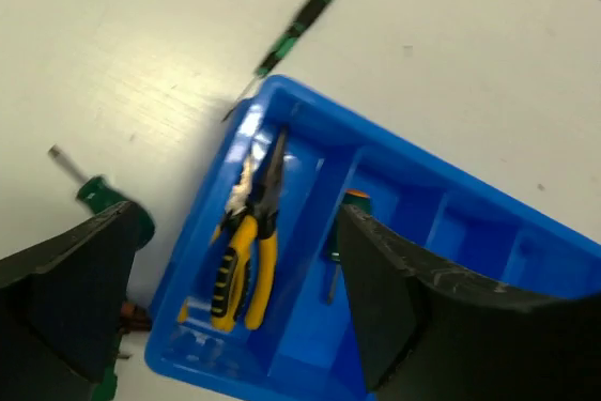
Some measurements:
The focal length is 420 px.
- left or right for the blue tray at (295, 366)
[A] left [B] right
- B
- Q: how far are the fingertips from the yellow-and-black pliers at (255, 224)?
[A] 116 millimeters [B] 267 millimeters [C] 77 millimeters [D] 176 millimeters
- D
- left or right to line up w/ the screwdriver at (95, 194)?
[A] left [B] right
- A
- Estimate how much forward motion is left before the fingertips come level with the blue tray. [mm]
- 9 millimeters
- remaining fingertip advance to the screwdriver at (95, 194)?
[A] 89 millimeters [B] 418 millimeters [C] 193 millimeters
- A
